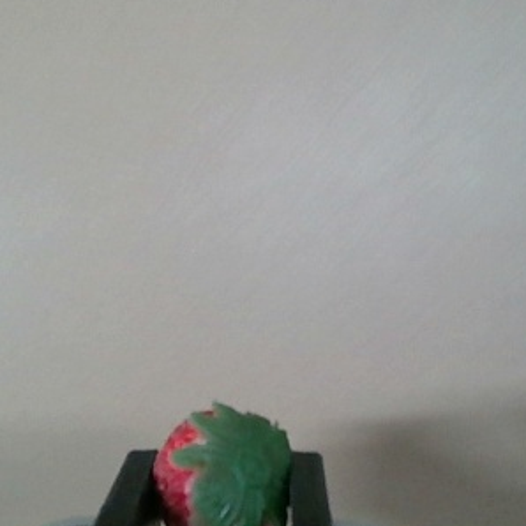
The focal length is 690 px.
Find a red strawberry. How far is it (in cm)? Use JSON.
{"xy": [223, 466], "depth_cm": 14.1}
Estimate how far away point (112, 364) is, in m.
0.269
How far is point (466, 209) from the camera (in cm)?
22.0
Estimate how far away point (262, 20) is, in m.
0.252
